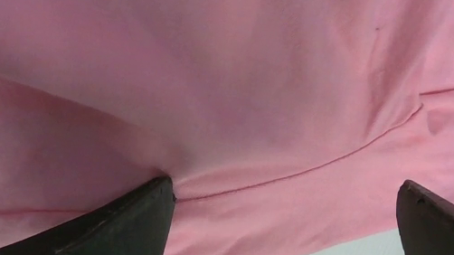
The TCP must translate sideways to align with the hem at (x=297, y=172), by 8 mm to the right.
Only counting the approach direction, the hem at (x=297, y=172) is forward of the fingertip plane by 28 mm.
